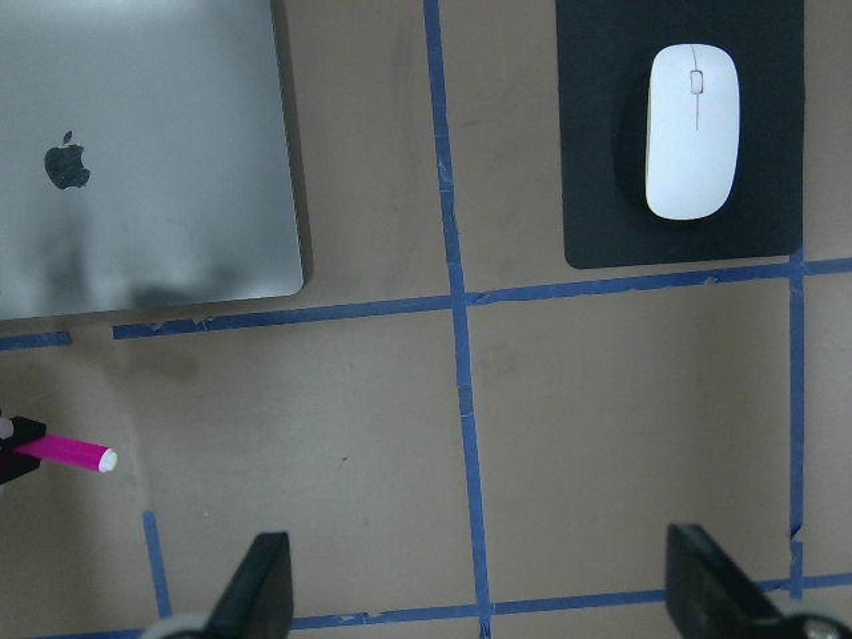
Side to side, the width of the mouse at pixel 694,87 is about 5.9 centimeters.
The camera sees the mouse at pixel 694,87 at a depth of 39.3 centimeters.
